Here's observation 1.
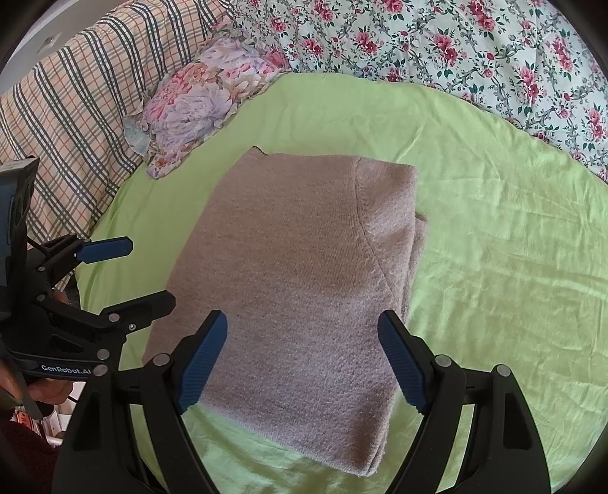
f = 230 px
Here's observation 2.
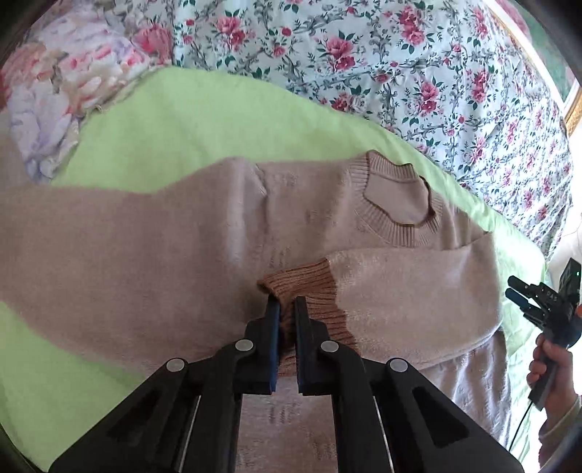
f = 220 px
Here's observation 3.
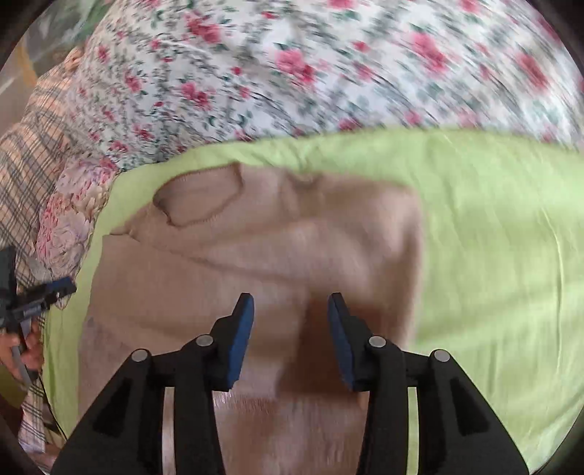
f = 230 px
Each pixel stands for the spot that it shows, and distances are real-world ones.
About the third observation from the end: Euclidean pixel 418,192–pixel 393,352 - 216 mm
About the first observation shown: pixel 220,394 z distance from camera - 155 mm
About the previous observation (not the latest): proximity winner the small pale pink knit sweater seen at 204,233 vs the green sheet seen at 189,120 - the small pale pink knit sweater
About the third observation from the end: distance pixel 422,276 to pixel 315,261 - 112 mm
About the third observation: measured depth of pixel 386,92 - 187 mm
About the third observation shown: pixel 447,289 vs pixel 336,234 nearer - pixel 447,289
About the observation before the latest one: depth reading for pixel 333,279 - 157 mm
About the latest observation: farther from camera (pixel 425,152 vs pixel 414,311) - pixel 425,152
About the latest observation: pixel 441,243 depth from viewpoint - 161 mm
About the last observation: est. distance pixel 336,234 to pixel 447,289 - 107 mm
